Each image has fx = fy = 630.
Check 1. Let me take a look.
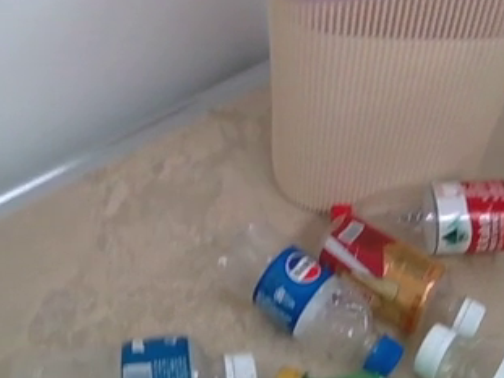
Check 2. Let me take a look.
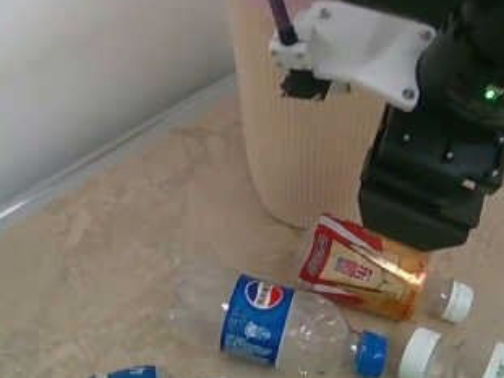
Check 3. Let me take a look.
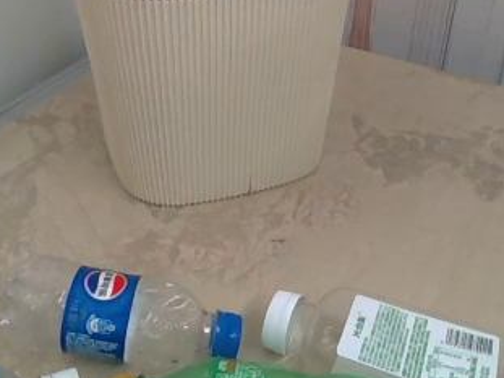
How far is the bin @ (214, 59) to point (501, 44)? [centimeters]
About 46.8 cm
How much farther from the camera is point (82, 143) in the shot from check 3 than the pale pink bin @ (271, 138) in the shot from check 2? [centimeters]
9.2 cm
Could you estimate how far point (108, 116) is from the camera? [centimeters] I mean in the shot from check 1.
About 77.5 cm
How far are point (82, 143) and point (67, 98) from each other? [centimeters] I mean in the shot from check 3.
About 9.6 cm
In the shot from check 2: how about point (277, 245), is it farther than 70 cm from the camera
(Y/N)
N
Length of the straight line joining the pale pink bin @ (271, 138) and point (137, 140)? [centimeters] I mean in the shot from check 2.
About 23.9 cm
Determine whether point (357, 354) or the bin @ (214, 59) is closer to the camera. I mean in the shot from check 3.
Point (357, 354)
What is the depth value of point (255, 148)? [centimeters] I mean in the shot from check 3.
About 54.0 cm
